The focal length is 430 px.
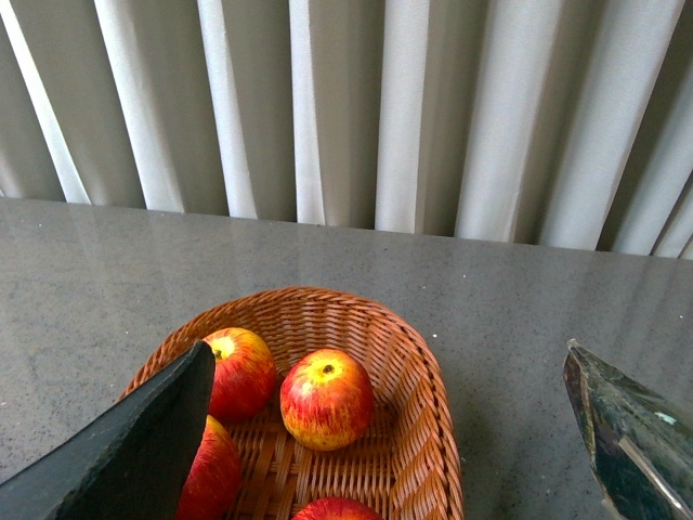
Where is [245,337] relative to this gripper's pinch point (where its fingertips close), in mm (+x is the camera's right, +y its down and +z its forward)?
(-86, 34, 233)

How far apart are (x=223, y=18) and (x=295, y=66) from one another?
4.00 inches

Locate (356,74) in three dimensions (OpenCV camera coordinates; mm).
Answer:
(15, -255, 571)

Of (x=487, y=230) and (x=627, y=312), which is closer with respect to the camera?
(x=627, y=312)

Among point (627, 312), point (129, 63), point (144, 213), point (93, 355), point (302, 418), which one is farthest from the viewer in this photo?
point (144, 213)

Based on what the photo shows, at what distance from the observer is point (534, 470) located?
0.33 m

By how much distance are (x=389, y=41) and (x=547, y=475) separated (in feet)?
1.61

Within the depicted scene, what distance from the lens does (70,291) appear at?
0.53 metres

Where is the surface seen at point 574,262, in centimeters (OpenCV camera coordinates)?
(32.2, -0.5, 60.5)

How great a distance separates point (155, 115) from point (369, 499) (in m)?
0.58

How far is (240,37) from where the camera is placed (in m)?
0.55

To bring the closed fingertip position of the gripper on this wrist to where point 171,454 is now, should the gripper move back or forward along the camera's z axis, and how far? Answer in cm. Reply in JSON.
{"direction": "back", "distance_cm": 2.2}

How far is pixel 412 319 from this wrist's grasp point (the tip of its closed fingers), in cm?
39.4

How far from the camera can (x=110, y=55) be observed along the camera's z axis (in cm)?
58.7

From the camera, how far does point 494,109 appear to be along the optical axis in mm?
557

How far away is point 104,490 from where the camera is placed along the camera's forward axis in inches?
2.45

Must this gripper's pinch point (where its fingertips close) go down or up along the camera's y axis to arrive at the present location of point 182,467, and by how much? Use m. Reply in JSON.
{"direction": "down", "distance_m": 0.019}

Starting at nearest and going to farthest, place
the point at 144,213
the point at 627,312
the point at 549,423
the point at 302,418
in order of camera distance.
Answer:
the point at 302,418
the point at 549,423
the point at 627,312
the point at 144,213

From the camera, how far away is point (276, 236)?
2.154 ft

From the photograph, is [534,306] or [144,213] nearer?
[534,306]

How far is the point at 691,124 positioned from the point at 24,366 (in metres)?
0.80

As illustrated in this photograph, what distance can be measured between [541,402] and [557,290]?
7.94 inches

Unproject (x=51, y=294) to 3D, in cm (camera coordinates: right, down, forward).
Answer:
(-36.1, 3.4, 52.5)

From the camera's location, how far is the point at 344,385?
29.7 centimetres

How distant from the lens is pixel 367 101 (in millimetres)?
598

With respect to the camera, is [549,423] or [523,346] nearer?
[549,423]

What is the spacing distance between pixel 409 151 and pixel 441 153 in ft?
0.18
